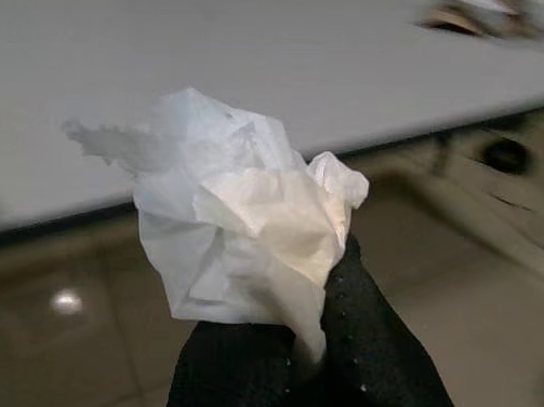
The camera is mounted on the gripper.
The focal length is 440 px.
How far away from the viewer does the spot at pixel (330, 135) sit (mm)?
279 mm

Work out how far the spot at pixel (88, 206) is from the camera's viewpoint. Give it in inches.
8.7 in

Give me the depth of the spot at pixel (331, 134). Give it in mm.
281 mm

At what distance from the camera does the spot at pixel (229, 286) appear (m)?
0.063 m

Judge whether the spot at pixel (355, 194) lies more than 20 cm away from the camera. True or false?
false

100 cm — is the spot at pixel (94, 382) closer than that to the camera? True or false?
true

